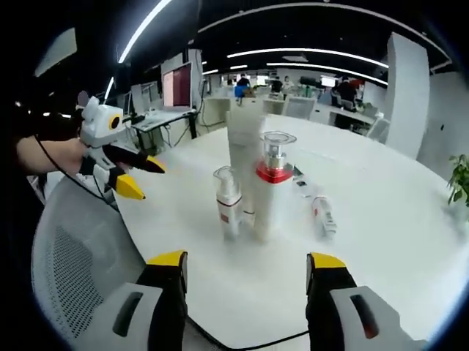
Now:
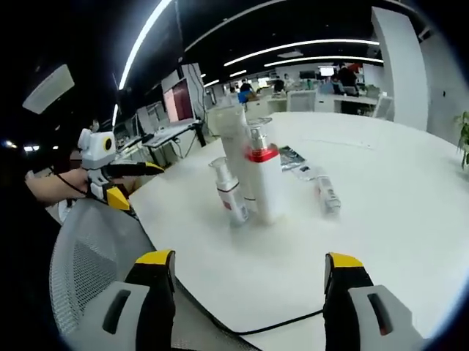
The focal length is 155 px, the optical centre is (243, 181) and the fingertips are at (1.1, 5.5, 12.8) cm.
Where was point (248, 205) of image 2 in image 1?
[244, 219]
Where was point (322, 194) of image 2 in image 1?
[319, 217]
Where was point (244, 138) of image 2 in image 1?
[259, 152]
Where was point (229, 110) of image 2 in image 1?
[244, 114]
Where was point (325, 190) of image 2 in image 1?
[323, 213]
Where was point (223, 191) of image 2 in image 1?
[223, 205]
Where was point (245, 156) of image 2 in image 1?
[257, 171]
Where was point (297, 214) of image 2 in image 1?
[292, 233]
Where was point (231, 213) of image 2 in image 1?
[227, 225]
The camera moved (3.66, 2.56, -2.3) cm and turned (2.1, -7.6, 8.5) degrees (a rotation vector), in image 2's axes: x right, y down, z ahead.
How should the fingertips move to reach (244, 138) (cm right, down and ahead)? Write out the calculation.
Same point in image 1: (259, 152)
Lens distortion: small
Corrected for the turn = (259, 152) rotated by (-2.1, 7.6, -8.5) degrees = (276, 154)
Shift in x = 276 - 244 = 32 px
Pixels from centre = 276 - 243 = 33 px
Depth = (focal length × move right - pixels from centre × move ahead) / shift = (155 × 3.66 - 33 × (-2.3)) / 32 = (567.3 - (-75.9)) / 32 = 643.2 / 32 = 20.1 cm
Right of the camera ≈ 0.1 cm
Down from the camera ≈ -5.8 cm
Offset = (right, down, depth) - fingertips = (0.1, -5.8, 20.1) - (1.1, 5.5, 12.8) = (-1.0, -11.3, 7.3) cm
Between the fingers? no
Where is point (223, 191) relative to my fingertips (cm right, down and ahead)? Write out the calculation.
Same point in image 1: (223, 205)
Lens distortion: small
Corrected for the turn = (223, 205) rotated by (-2.1, 7.6, -8.5) degrees = (248, 212)
Shift in x = 248 - 223 = 25 px
Pixels from centre = 248 - 243 = 5 px
Depth = (focal length × move right - pixels from centre × move ahead) / shift = (155 × 3.66 - 5 × (-2.3)) / 25 = (567.3 - (-11.5)) / 25 = 578.8 / 25 = 23.2 cm
Right of the camera = (x - centre x) × depth / focal length = (223 - 243) × 23.2 / 155 = -3.0 cm
Down from the camera = (y - centre y) × depth / focal length = (191 - 181) × 23.2 / 155 = 1.5 cm
Offset = (right, down, depth) - fingertips = (-3.0, 1.5, 23.2) - (1.1, 5.5, 12.8) = (-4.1, -4.0, 10.4) cm
Between the fingers? no
